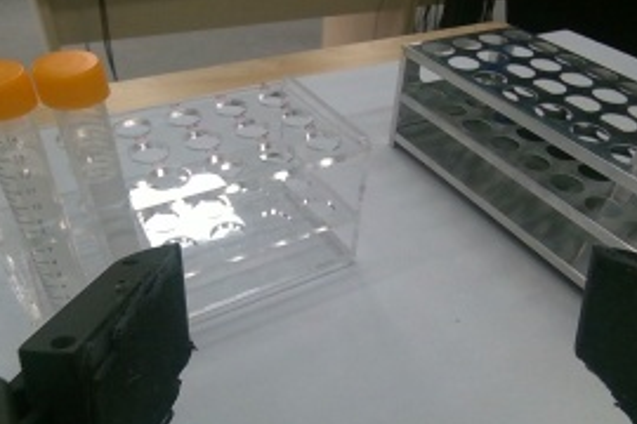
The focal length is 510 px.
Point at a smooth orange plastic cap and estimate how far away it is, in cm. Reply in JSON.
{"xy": [67, 71], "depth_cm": 15.4}
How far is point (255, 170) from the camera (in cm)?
21.6
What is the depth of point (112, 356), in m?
0.069
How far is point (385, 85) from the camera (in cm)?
45.0
